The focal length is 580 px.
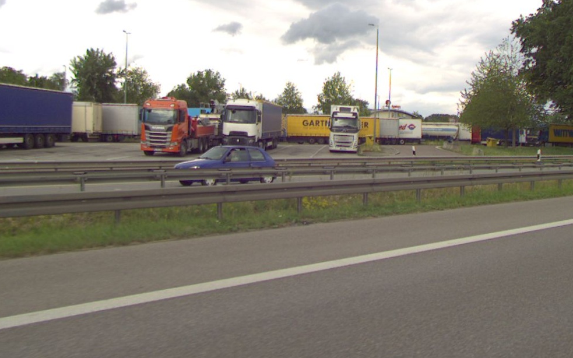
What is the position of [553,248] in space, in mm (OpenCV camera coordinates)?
(3890, 958, 8521)

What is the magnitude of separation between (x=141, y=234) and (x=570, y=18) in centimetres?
6646

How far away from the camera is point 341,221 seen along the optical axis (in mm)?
11162

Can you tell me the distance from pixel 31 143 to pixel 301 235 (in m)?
33.5

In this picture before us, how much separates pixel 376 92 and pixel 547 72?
80.2 feet

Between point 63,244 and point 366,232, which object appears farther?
point 366,232

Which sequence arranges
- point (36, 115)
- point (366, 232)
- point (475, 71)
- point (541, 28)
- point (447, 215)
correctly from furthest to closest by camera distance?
point (475, 71)
point (541, 28)
point (36, 115)
point (447, 215)
point (366, 232)

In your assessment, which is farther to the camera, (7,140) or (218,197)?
(7,140)

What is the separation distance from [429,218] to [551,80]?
58614 millimetres

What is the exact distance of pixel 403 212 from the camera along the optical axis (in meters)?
12.7

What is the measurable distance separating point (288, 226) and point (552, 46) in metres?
60.3

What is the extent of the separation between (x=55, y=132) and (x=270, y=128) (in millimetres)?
16387

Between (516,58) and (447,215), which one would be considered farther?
(516,58)

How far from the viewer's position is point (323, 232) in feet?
32.5

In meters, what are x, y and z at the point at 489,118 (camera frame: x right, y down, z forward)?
(23.00, -6.60, 65.31)

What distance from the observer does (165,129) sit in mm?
35238

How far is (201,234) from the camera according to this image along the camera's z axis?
9434 mm

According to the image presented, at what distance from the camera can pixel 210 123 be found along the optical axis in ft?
153

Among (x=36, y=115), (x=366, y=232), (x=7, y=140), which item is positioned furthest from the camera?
(x=36, y=115)

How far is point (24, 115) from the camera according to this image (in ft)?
120

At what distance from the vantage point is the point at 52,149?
3825 cm

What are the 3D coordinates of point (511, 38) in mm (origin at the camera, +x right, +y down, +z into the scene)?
(25450, -15269, 64956)

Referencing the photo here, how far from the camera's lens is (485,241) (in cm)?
918
